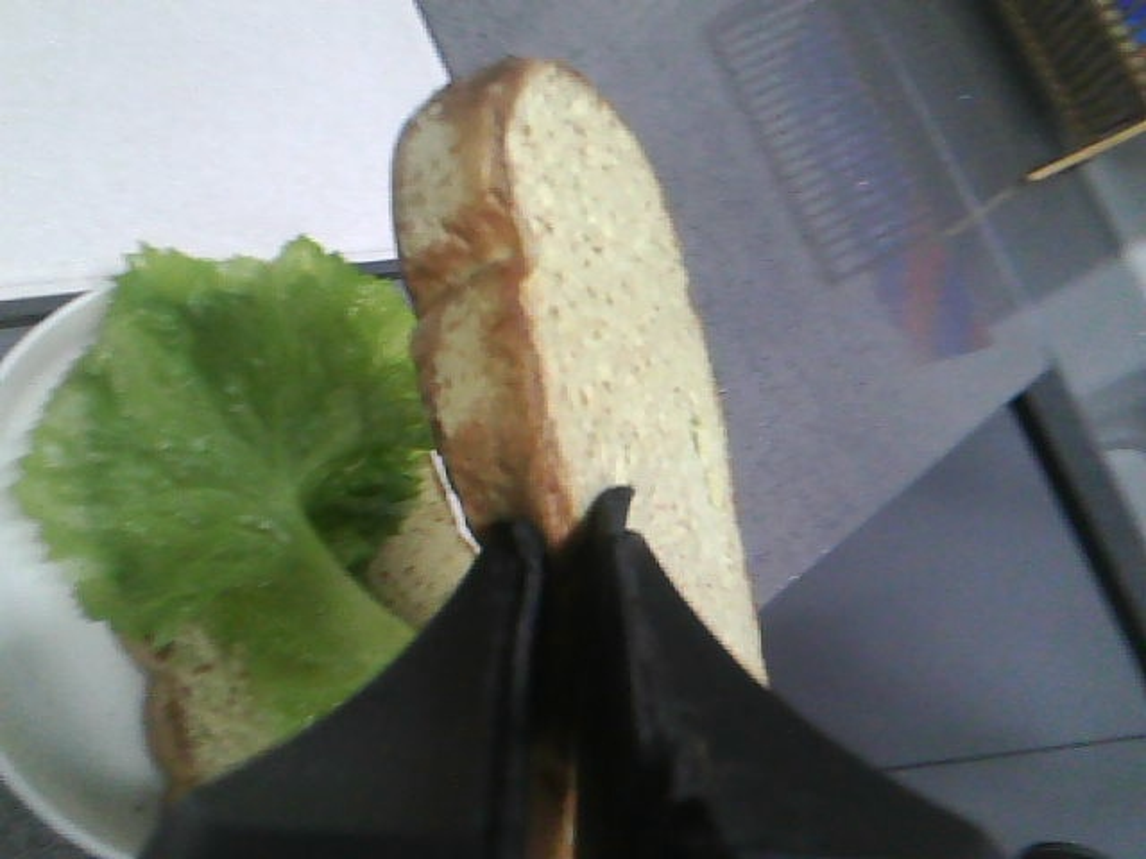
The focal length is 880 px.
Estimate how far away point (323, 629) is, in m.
0.236
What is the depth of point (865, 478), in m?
0.546
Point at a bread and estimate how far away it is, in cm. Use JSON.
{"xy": [566, 383], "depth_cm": 11.8}
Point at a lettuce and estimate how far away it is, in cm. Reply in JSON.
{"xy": [217, 469], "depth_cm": 23.7}
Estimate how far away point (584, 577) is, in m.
0.112
